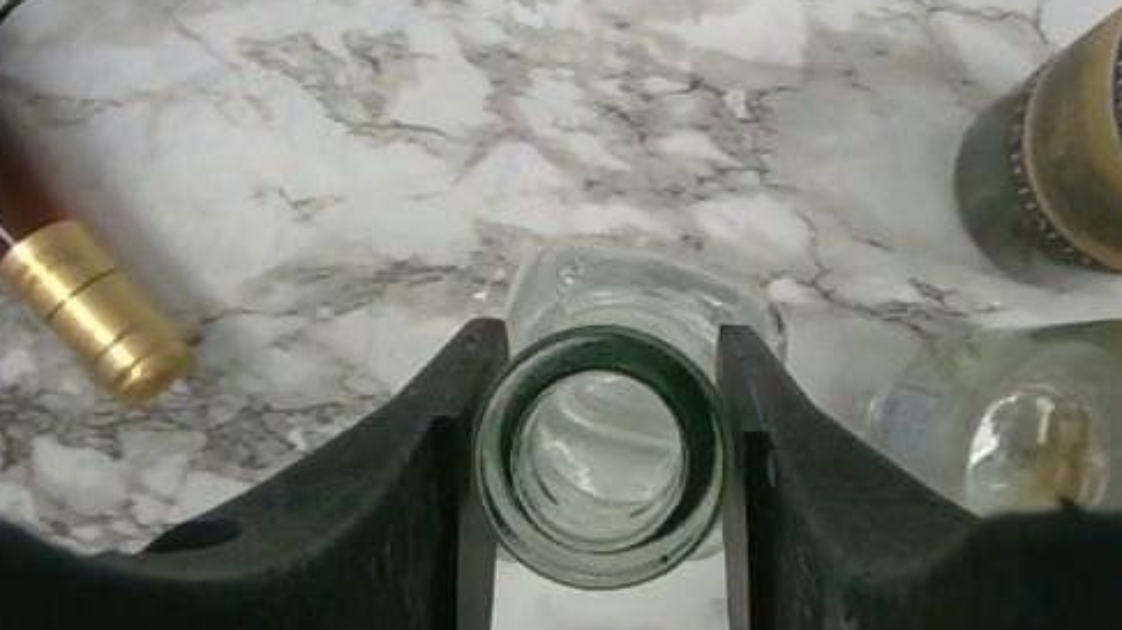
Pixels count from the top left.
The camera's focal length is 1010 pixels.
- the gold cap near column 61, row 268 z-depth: 32.8 centimeters
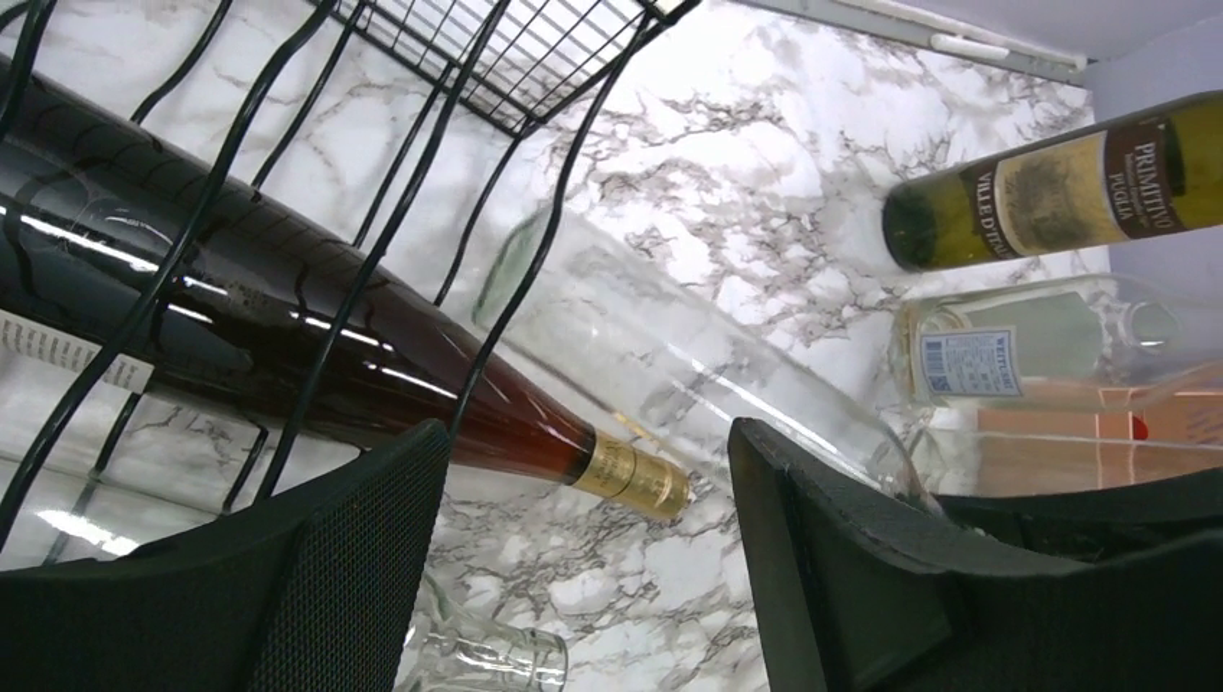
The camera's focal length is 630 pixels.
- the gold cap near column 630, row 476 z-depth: 28.7 centimeters
